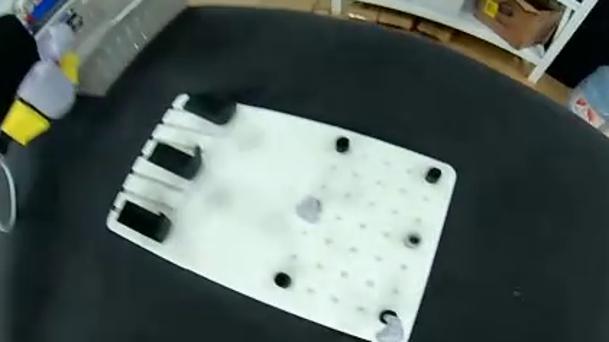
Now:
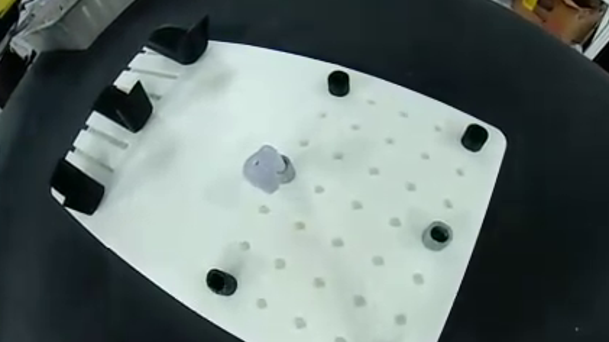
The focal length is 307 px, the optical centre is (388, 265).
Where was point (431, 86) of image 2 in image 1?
[403, 137]
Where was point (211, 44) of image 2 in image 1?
[238, 107]
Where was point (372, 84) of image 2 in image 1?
[364, 143]
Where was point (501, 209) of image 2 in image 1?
[453, 219]
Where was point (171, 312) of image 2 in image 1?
[242, 304]
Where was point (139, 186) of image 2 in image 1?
[204, 220]
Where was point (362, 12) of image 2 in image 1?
[348, 76]
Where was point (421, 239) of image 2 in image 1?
[404, 243]
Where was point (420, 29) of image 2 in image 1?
[392, 89]
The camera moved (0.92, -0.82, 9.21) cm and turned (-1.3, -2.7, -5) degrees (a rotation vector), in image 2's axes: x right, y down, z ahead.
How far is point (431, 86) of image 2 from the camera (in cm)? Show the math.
Same point in image 1: (403, 137)
Lens distortion: too large to triangulate
Depth by eye ≈ 16.6 cm
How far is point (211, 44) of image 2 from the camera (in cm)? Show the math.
Same point in image 1: (238, 107)
Lens distortion: too large to triangulate
Depth by eye ≈ 15.1 cm
